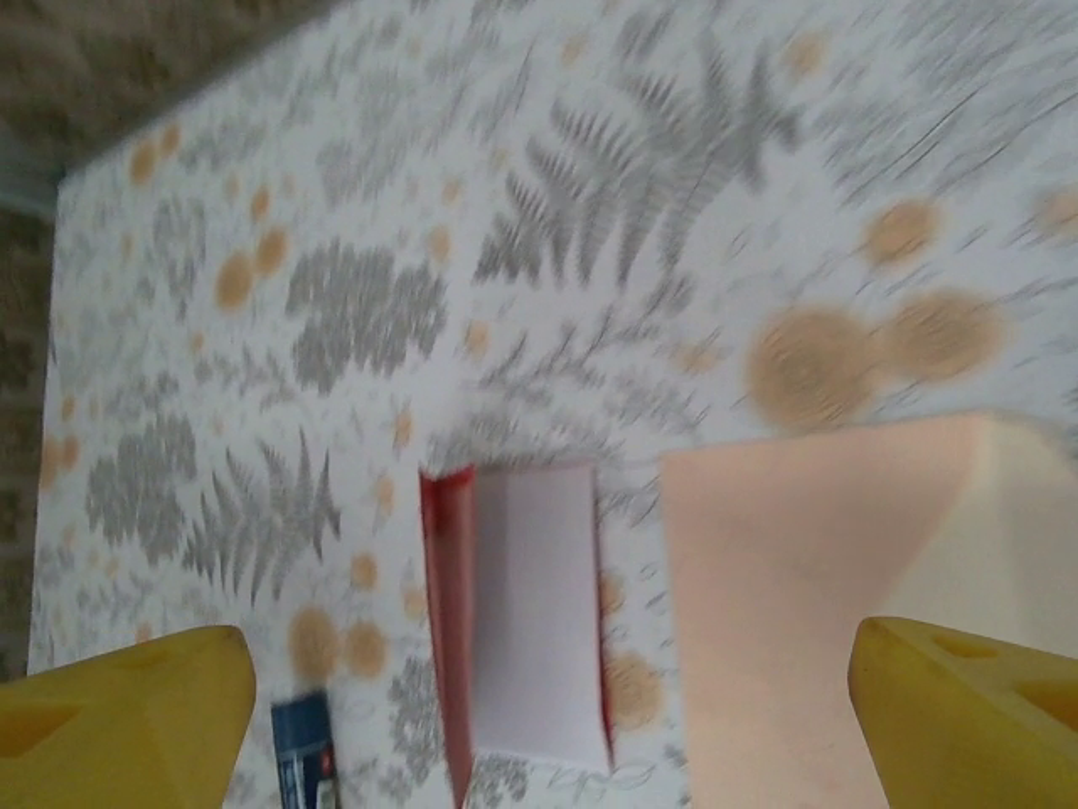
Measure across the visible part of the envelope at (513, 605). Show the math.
Real size ≈ 12.5 cm
Edges: (506, 470), (523, 758)
Size in the image = √((523 − 506)² + (758 − 470)²) = 289 px
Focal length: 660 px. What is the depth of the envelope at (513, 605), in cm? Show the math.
Distance = focal length × real size / size in the image = 660 × 12.5 / 289 = 28.5 cm
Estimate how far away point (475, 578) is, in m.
0.305
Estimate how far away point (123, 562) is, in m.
0.474
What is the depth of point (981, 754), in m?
0.068
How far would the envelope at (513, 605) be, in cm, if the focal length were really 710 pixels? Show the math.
Distance = focal length × real size / size in the image = 710 × 12.5 / 289 = 30.7 cm
